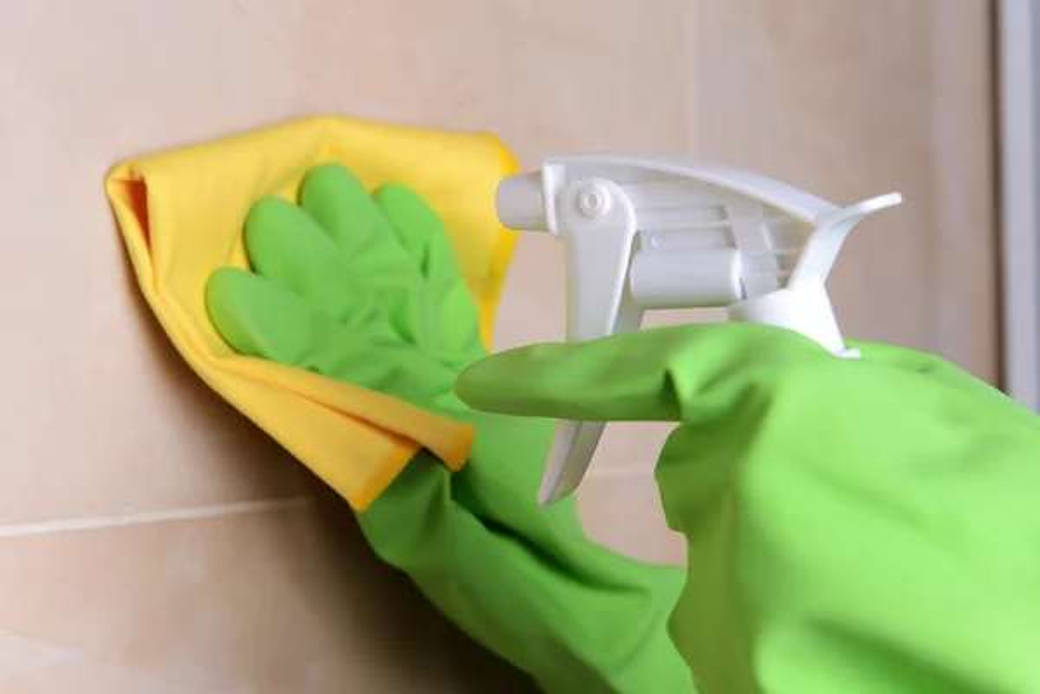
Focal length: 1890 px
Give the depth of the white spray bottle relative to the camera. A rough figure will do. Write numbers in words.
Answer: Twenty-four inches
